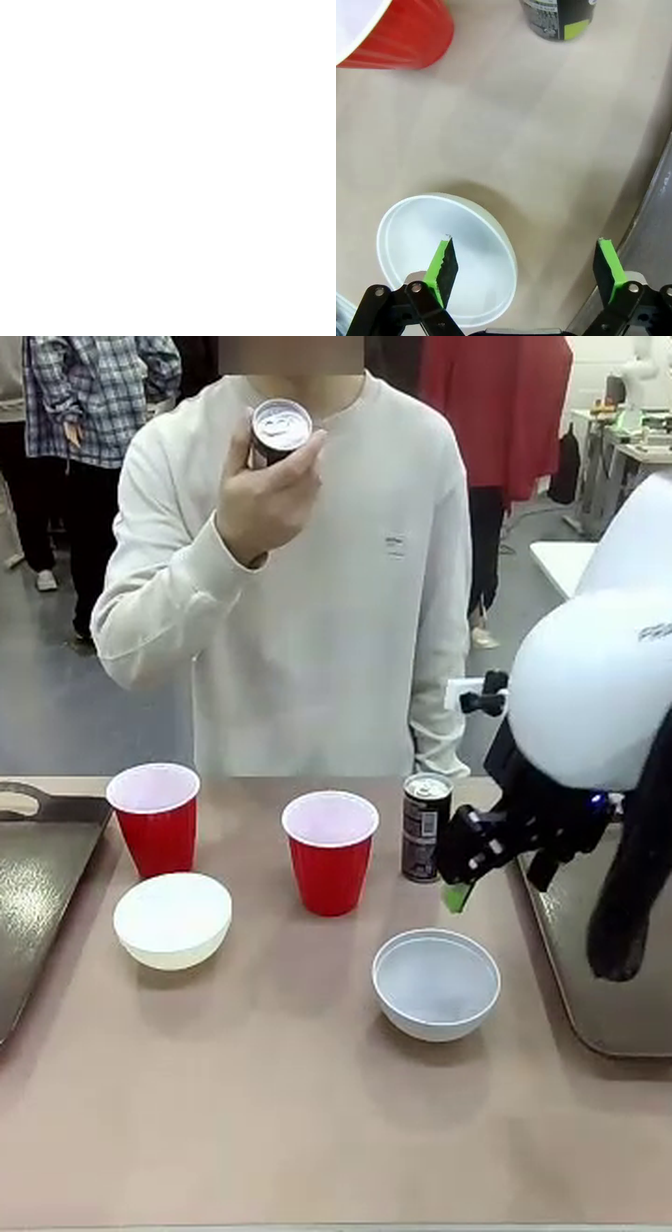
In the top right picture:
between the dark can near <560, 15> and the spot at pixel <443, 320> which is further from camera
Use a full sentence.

Out of the dark can near <560, 15> and the spot at pixel <443, 320>, the one further from the camera is the dark can near <560, 15>.

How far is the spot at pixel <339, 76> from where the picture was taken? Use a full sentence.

From the lens, the spot at pixel <339, 76> is about 0.221 m away.

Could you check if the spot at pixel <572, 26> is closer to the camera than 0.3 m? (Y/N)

Y.

